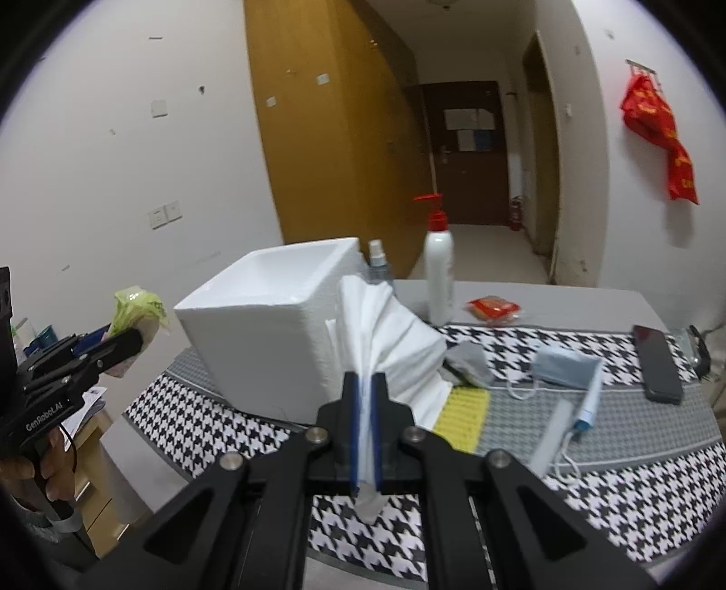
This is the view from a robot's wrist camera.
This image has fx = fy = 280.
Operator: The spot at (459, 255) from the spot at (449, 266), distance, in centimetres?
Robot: ~246.2 centimetres
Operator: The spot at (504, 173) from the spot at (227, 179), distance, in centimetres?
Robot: ~329.9 centimetres
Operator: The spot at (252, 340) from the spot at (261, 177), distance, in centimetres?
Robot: ~156.1 centimetres
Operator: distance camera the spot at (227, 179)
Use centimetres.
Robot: ~122.9 centimetres
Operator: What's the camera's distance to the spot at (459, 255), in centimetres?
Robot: ~264.7 centimetres
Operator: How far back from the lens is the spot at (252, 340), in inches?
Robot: ~9.5 inches
